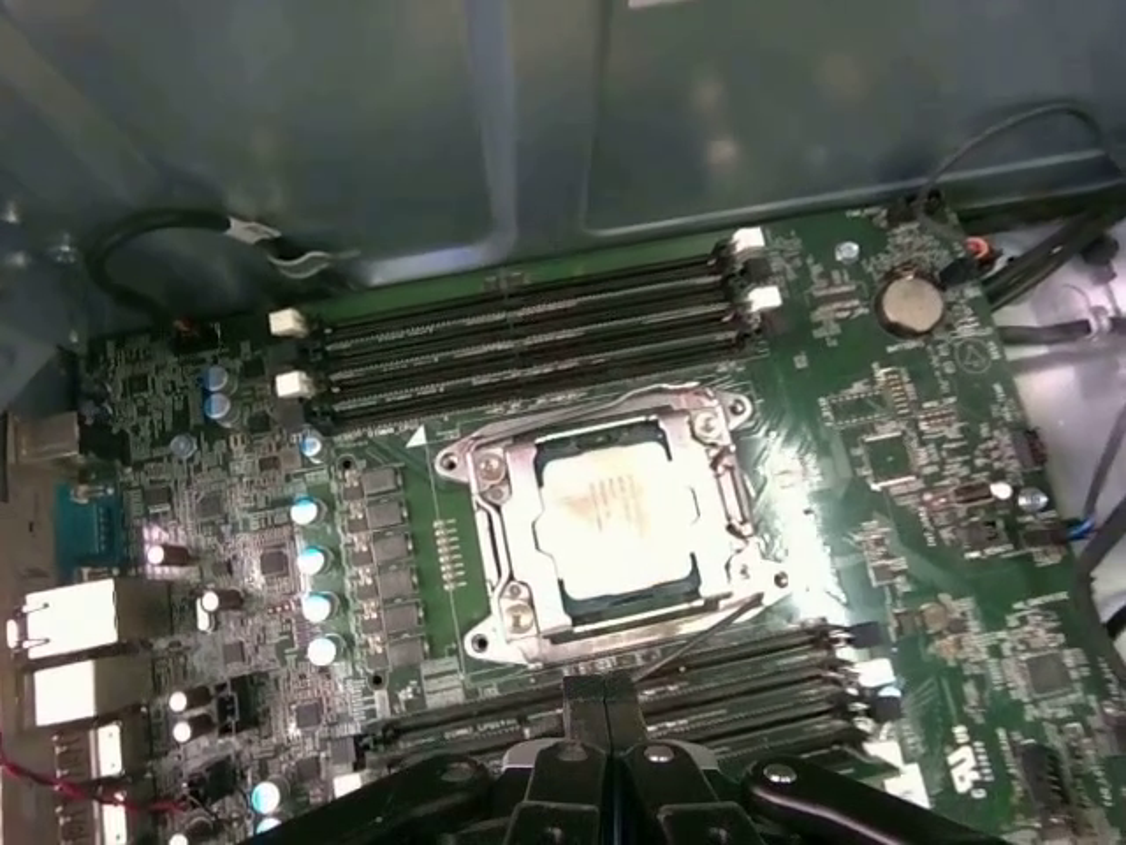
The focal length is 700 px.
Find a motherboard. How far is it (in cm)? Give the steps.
Pixel: (405, 506)
Opposite edges: (69, 527), (1063, 525)
Size in pixels = sqrt((1063 - 69)**2 + (527 - 525)**2) = 994 px
Physical size ~ 30.5 cm
Depth = focal length * physical size / size in pixels = 700 * 30.5 / 994 = 21.5 cm
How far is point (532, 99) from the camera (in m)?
0.16
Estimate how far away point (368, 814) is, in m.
0.09
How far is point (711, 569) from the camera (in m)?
0.21
